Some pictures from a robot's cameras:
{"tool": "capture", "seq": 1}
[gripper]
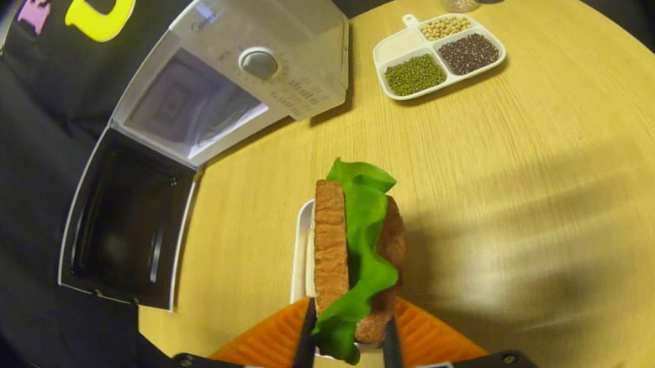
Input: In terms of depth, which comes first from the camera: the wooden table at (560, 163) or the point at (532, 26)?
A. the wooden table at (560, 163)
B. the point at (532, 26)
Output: A.
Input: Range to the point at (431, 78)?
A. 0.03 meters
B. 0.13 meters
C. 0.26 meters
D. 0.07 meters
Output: C.
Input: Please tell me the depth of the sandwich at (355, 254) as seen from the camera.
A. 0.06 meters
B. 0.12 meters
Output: B.
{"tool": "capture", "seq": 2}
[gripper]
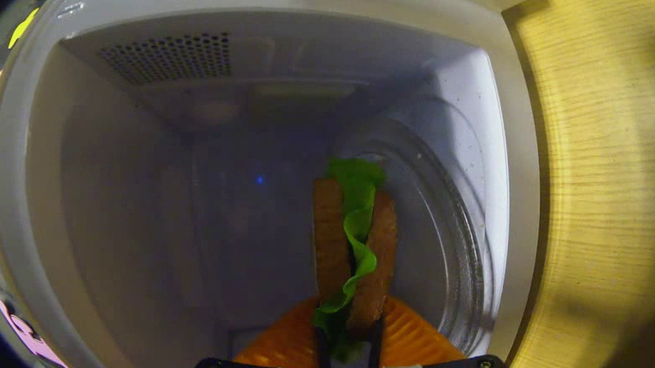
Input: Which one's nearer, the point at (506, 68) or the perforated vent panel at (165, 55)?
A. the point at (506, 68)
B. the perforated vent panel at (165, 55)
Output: B.
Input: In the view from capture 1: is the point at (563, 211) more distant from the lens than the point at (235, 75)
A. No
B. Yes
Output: A.
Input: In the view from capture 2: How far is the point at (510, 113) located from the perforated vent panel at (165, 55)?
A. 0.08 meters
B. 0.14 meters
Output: B.
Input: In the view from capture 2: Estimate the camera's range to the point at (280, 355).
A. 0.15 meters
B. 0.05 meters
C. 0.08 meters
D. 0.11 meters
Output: C.
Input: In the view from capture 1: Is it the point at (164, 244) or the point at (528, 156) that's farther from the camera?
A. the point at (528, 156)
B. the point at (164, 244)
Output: B.
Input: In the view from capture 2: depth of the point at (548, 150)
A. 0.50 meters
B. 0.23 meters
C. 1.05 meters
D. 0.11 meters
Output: D.
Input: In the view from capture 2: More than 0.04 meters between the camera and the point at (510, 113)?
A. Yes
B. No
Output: A.
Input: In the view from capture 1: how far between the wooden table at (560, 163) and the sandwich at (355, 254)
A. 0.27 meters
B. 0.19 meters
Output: B.
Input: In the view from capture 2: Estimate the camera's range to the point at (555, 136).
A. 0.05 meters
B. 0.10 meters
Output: B.
